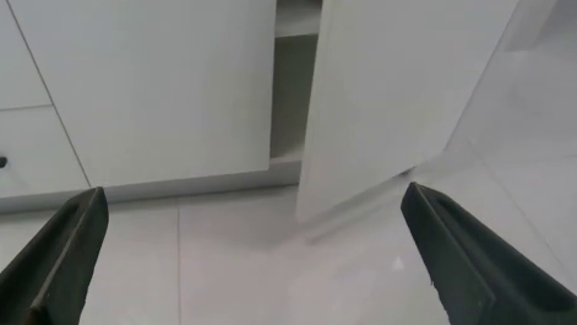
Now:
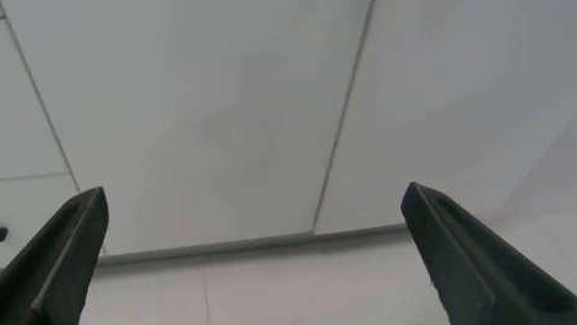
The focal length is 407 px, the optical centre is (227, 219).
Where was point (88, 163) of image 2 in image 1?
[66, 95]
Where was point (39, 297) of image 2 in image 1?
on the gripper
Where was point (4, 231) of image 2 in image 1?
[4, 160]
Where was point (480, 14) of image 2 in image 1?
out of view
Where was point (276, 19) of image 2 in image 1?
out of view
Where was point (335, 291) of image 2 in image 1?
[293, 227]
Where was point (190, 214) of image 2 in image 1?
[157, 147]
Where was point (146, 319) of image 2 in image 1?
[125, 247]
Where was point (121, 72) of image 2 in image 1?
[83, 12]
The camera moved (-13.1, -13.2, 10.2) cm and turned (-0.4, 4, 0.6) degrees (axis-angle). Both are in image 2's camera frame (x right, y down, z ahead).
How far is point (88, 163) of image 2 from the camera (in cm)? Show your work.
Match in image 1: (66, 95)
Lens distortion: small
With the camera's turn undone = (66, 95) rotated by (0.4, -4, -0.6) degrees = (30, 90)
Parallax in y = 90 − 163 = -73 px
Pixels from centre = 90 − 219 = -129 px
Depth = (focal length × move down − pixels from centre × move ahead) ÷ parallax = (407 × (-13.2) − (-129) × 10.2) ÷ (-73) = (-5372.4 − (-1315.8)) ÷ (-73) = -4056.6 ÷ (-73) = 55.6 cm
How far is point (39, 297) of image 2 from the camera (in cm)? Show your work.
Match in image 1: it moves with the camera, so can't triangulate
Estimated depth ≈ 8.5 cm
